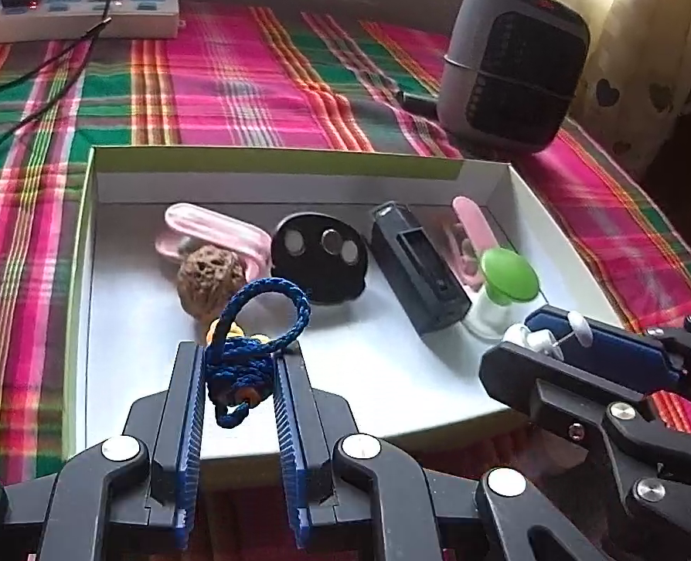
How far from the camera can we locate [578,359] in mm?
143

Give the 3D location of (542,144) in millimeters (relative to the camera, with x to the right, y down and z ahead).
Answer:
(171, -107, 368)

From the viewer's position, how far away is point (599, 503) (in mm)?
185

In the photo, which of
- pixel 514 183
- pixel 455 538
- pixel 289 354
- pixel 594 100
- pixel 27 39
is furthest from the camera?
pixel 594 100

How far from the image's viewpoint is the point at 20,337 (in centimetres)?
15.4

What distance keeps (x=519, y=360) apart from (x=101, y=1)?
1.429 feet

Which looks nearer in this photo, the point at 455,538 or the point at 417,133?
the point at 455,538

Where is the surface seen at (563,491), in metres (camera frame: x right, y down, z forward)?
(0.103, 0.095, 0.184)

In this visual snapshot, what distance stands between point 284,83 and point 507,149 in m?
0.19

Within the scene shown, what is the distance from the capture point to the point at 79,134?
241mm

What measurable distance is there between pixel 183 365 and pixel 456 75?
1.005 feet

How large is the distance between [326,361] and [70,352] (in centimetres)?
10.0

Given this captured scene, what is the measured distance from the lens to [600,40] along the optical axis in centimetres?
66.7

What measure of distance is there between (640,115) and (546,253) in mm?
723

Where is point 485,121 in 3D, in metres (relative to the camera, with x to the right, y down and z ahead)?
(0.113, -0.118, 0.345)

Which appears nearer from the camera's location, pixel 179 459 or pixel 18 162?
pixel 179 459

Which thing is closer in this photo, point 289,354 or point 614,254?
point 289,354

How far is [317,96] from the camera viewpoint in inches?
13.34

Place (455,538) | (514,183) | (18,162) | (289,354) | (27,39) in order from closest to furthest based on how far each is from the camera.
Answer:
1. (455,538)
2. (289,354)
3. (18,162)
4. (514,183)
5. (27,39)

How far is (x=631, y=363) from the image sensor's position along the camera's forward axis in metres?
0.14

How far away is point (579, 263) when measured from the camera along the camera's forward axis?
237mm

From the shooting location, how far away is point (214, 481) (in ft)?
0.43

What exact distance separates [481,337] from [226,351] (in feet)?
0.49
